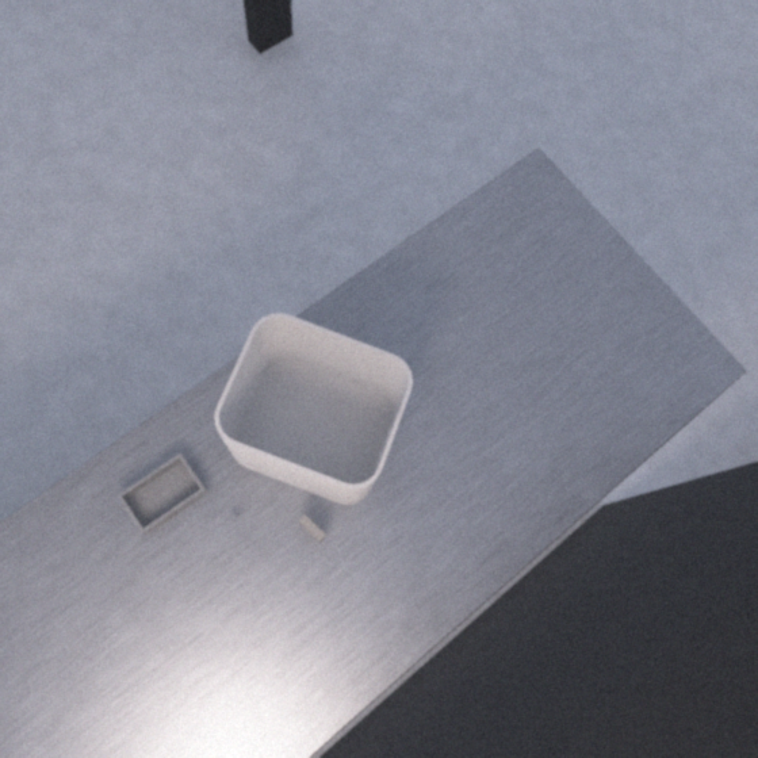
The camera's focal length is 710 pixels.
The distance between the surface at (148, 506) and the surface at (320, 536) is 25.4 cm.
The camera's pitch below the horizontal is 73 deg.
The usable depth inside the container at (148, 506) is 2.8 cm.
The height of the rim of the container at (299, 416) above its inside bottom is 17.4 cm.
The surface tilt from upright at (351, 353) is 0 deg.
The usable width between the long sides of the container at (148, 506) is 5.5 cm.
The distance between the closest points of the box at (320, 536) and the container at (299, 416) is 3.7 cm.
